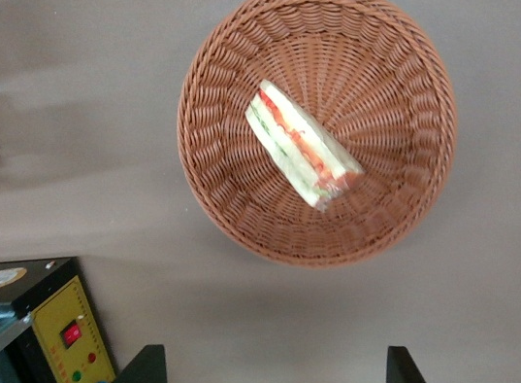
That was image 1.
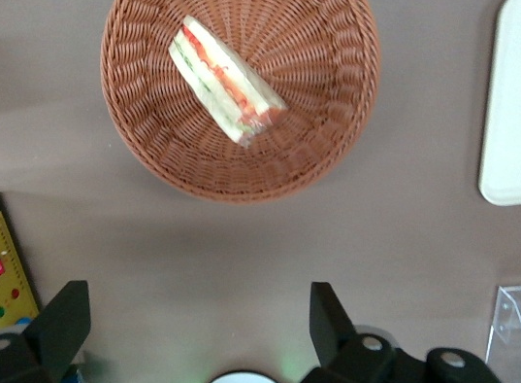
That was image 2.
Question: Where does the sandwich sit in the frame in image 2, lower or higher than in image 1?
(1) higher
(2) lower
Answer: 1

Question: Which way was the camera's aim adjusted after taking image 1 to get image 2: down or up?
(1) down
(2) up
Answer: 1

